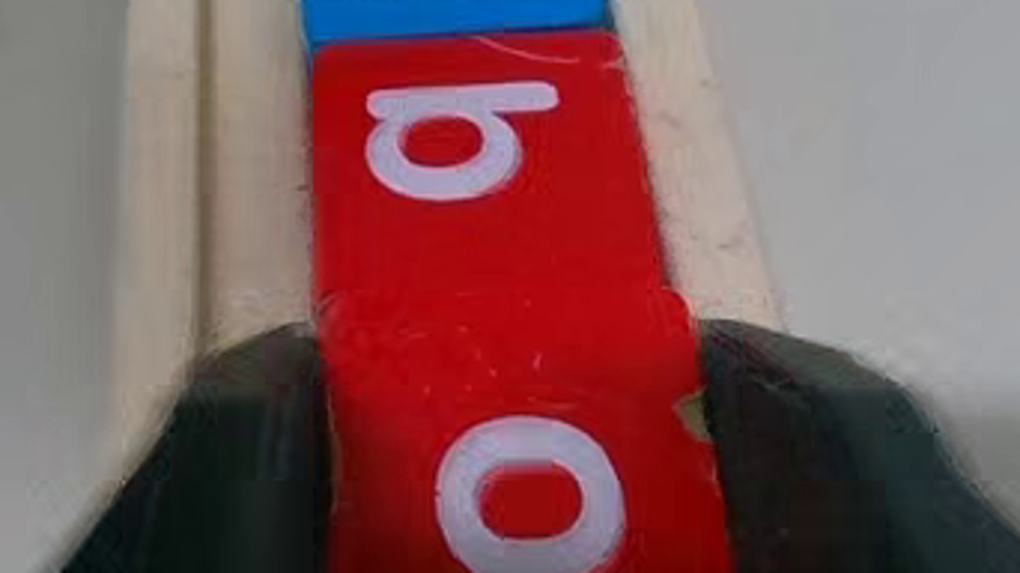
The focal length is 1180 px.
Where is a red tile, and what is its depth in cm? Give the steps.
Position in the image: (478, 165)
Edges: (314, 169), (642, 157)
Span in the image = √((642 − 314)² + (169 − 157)²) = 328 px
True span ≈ 3.0 cm
Distance from the camera = focal length × true span / span in the image = 1180 × 3.0 / 328 = 10.8 cm
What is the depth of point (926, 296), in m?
0.108
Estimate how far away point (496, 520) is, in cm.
8.6
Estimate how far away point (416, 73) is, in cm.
11.4
